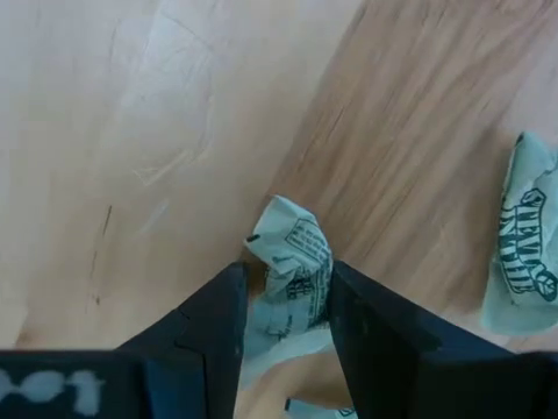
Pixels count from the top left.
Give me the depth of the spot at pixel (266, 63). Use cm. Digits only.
8.9
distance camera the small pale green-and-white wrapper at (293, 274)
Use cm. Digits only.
9.8
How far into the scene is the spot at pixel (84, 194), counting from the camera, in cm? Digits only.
9.7
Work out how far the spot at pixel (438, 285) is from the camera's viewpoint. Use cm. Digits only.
10.5
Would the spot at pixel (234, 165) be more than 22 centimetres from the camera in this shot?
no
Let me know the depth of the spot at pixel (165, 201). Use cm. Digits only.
9.8
